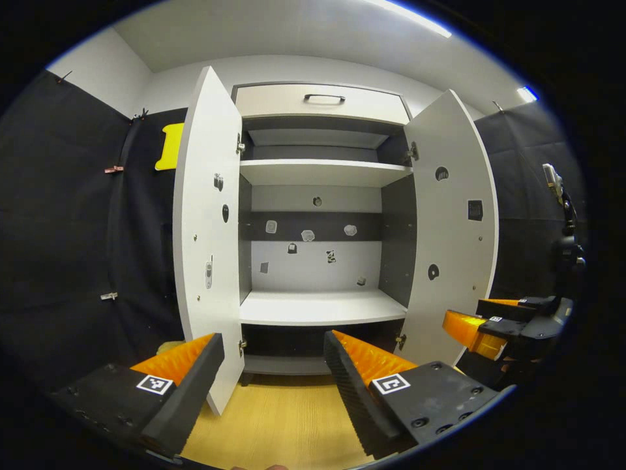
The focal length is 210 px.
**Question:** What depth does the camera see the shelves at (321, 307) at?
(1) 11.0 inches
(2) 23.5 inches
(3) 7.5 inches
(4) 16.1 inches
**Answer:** 2

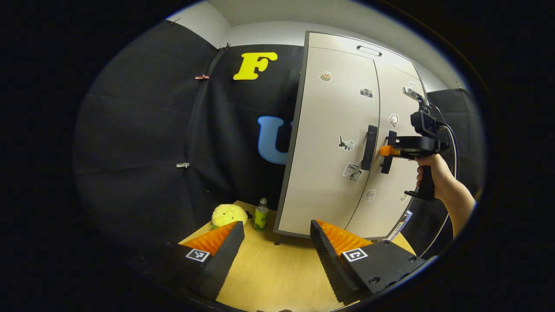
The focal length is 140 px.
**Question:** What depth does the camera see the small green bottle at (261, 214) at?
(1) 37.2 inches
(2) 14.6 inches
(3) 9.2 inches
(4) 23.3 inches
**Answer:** 4

